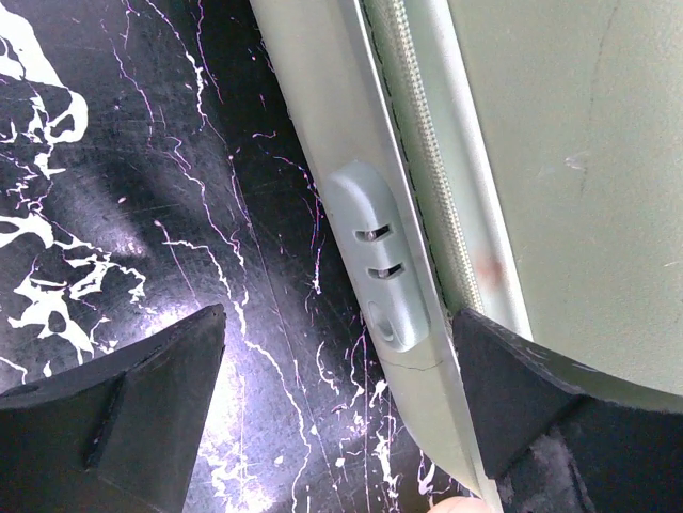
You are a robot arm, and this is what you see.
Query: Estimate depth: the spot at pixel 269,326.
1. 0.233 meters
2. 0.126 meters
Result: 1
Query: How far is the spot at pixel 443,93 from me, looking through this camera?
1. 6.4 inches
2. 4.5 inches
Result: 2
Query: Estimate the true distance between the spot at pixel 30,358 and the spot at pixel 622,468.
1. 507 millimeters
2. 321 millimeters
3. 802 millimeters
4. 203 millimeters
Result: 4
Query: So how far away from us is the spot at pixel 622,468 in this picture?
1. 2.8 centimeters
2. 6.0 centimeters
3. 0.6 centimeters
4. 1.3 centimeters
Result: 2
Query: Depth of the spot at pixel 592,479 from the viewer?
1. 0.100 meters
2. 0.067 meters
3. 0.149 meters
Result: 2
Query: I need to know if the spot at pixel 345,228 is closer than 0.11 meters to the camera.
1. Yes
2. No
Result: 2
